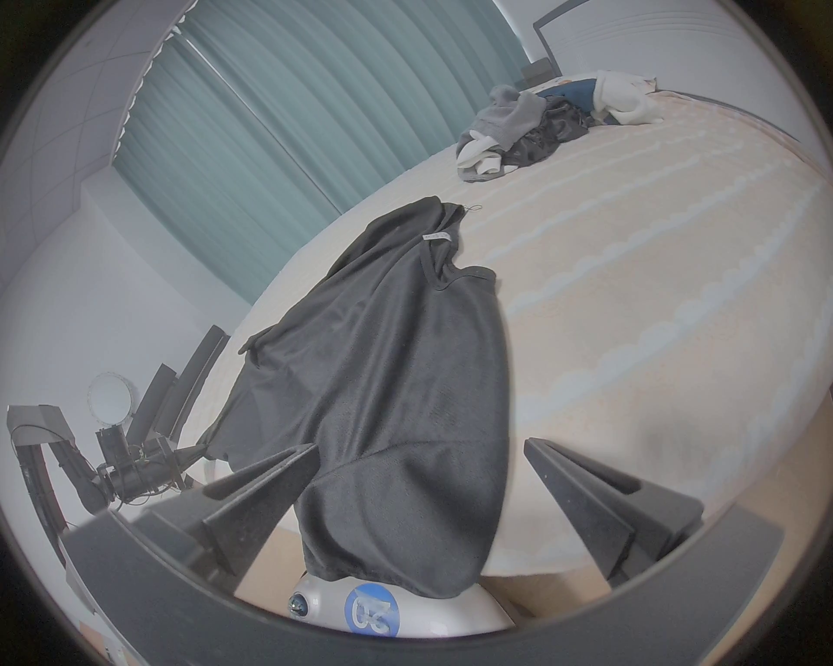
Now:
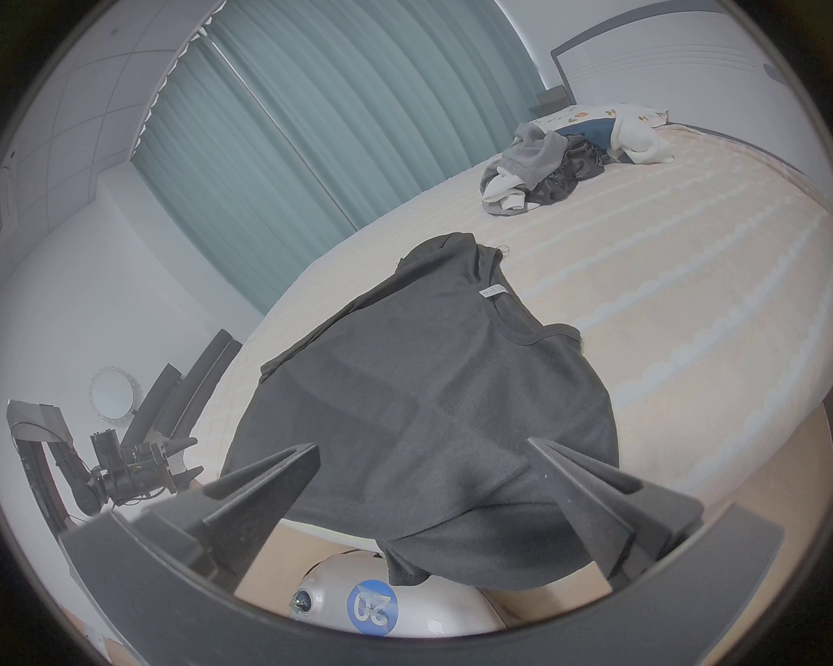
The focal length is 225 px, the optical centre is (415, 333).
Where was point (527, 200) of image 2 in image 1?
[504, 163]
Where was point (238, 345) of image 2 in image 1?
[228, 338]
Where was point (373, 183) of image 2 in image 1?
[356, 165]
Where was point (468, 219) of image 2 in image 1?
[445, 188]
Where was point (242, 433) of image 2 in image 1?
[222, 424]
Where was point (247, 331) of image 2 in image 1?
[235, 323]
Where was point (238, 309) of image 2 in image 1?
[229, 304]
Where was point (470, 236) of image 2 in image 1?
[435, 199]
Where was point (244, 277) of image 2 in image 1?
[232, 270]
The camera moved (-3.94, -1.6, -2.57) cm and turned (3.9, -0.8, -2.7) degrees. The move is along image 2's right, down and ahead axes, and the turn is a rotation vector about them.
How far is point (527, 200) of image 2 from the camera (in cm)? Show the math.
Same point in image 1: (504, 163)
Lens distortion: too large to triangulate
Estimated depth ≈ 36.6 cm
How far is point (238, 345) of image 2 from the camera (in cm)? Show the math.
Same point in image 1: (228, 338)
Lens distortion: too large to triangulate
Estimated depth ≈ 201.7 cm
